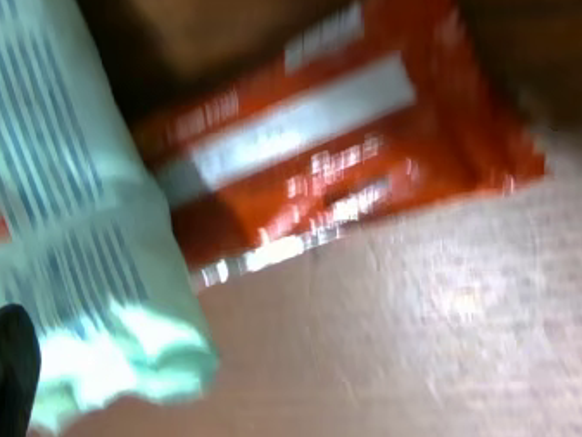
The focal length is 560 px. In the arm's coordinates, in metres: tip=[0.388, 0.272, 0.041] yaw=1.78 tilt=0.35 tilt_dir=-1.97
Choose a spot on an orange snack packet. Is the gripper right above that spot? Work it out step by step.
Orange snack packet: pixel (365, 130)
Spot straight below the gripper: (361, 232)
Gap right in the picture ≈ 0.004 m
Gap up in the picture ≈ 0.031 m
Picture right, in the arm's axes = (cos(yaw), sin(yaw)) = (cos(1.78), sin(1.78)) = (-0.208, 0.978)
Picture up, in the arm's axes = (-sin(yaw), cos(yaw)) = (-0.978, -0.208)
Move = gap right × picture right + gap up × picture up = 0.004 × (-0.208, 0.978) + 0.031 × (-0.978, -0.208) = (-0.031, -0.003) m
New position = tip + move = (0.388, 0.272) + (-0.031, -0.003) = (0.357, 0.269) m
Length of the move = √((-0.031)² + (-0.003)²) = 0.031 m
Lined up (within 0.02 m)? 0.031 ≥ 0.02, so no
